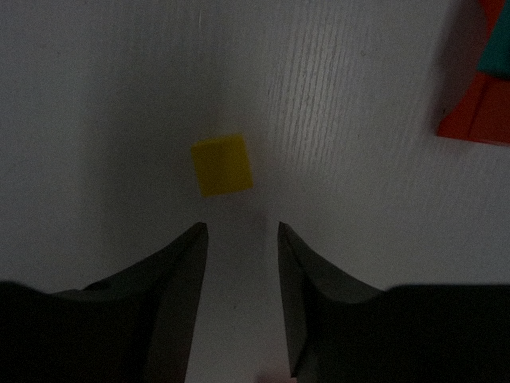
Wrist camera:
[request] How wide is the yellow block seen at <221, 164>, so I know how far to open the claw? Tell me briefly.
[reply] 2.5 cm
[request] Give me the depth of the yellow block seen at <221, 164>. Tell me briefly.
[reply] That's 14.4 cm.
